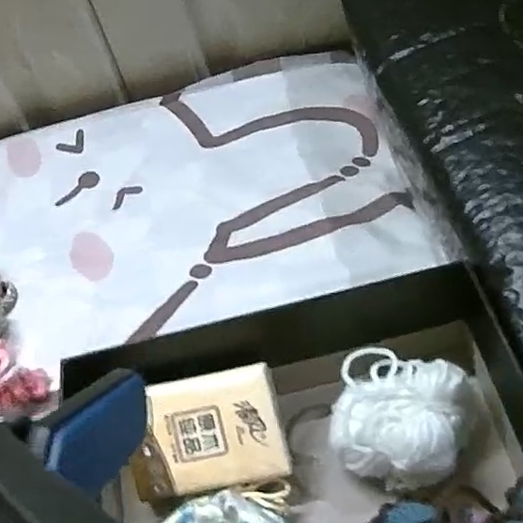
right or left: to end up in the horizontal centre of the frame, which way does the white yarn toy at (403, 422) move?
Left.
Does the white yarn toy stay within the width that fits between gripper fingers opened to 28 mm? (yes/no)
No.
